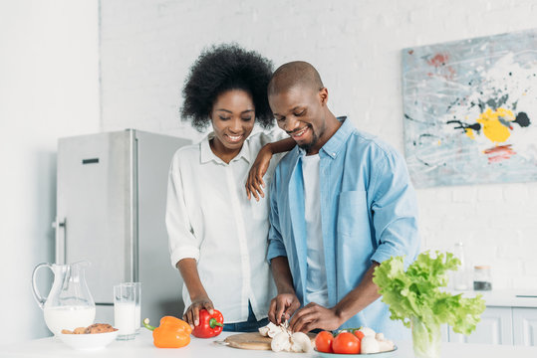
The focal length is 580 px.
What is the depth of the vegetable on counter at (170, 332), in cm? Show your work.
Edges: (145, 327), (191, 327)
Physical size ≈ 12.8 cm
Size in the image = 191 - 145 = 46 px
Depth = focal length · physical size / size in the image = 580 · 12.8 / 46 = 161.4 cm
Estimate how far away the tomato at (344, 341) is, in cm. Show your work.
Edges: (332, 343), (360, 343)
Physical size ≈ 6.4 cm
Size in the image = 360 - 332 = 28 px
Depth = focal length · physical size / size in the image = 580 · 6.4 / 28 = 132.6 cm
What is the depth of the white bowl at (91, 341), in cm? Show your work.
Edges: (58, 338), (117, 336)
Physical size ≈ 15.9 cm
Size in the image = √((117 - 58)² + (338 - 336)²) = 59 px
Depth = focal length · physical size / size in the image = 580 · 15.9 / 59 = 156.3 cm
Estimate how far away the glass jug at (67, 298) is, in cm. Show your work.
Edges: (53, 263), (72, 330)
Physical size ≈ 20.3 cm
Size in the image = √((72 - 53)² + (330 - 263)²) = 70 px
Depth = focal length · physical size / size in the image = 580 · 20.3 / 70 = 168.2 cm
